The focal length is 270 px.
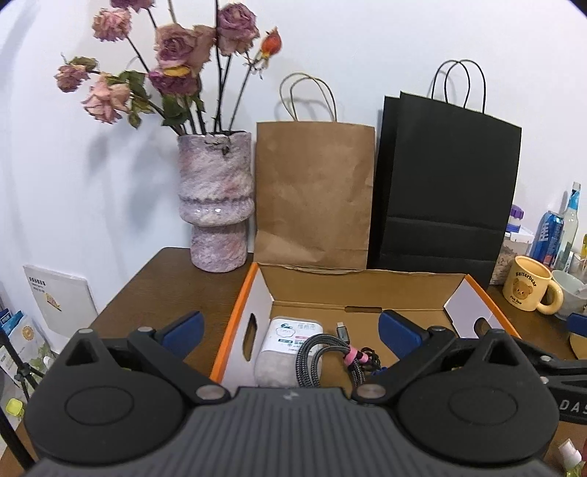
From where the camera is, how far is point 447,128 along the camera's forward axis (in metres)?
0.354

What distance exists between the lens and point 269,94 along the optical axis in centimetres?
45.3

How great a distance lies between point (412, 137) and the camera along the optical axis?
1.205ft

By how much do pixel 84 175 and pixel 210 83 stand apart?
406 millimetres

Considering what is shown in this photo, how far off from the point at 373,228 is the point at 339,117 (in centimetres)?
21.4

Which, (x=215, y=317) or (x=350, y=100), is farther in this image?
(x=350, y=100)

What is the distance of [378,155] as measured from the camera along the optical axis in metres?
0.458

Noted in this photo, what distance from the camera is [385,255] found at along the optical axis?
17.47 inches

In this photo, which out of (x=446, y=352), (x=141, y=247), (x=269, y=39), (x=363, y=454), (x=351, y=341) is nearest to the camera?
(x=363, y=454)

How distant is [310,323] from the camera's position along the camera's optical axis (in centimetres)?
31.1

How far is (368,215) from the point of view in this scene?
0.464 meters

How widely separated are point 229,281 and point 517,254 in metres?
0.581

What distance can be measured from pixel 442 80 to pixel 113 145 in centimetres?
72.3

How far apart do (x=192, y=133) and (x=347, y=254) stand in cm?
33.4

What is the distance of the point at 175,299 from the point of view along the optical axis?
40.2 cm

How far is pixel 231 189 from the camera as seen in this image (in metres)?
0.419

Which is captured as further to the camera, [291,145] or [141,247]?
[141,247]

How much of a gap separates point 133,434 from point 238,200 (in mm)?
419

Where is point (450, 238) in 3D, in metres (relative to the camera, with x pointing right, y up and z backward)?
(0.277, 0.011, -0.422)

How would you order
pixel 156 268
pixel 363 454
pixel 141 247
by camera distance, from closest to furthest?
pixel 363 454 → pixel 156 268 → pixel 141 247

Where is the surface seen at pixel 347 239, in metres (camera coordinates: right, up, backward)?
(0.098, 0.010, -0.475)

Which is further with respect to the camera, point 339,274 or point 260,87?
point 260,87

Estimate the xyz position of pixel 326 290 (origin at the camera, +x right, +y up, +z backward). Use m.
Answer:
(0.050, -0.065, -0.393)
